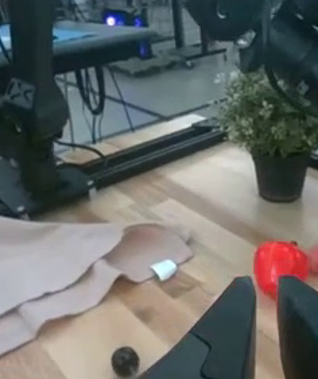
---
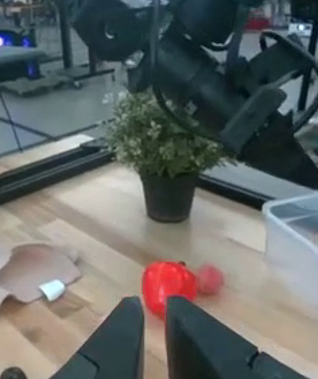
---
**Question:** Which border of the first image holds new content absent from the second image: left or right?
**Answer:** Left.

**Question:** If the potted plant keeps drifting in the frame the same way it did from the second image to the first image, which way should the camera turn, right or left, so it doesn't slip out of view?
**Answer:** Right.

